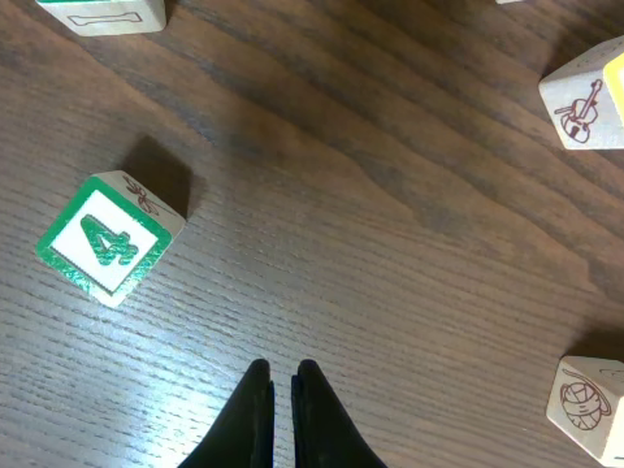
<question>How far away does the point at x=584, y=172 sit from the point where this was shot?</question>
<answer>17.3 centimetres</answer>
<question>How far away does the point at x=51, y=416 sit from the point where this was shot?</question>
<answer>15.5 centimetres</answer>
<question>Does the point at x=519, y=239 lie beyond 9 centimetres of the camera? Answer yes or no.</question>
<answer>yes</answer>
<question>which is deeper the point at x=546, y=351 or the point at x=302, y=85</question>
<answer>the point at x=546, y=351</answer>
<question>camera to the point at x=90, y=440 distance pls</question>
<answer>16.0 centimetres</answer>
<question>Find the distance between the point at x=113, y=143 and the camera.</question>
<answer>14.2 centimetres</answer>
